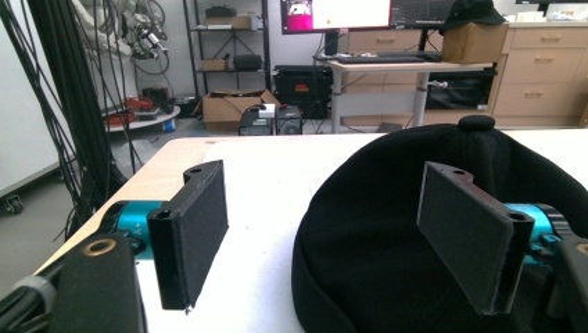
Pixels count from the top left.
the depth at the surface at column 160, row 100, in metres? 2.858m
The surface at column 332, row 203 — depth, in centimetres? 19.5cm
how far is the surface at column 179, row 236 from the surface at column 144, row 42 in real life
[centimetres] 297.5cm
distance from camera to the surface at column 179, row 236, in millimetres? 68mm
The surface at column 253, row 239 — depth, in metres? 0.249m
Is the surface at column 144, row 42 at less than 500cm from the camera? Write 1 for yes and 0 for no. 1
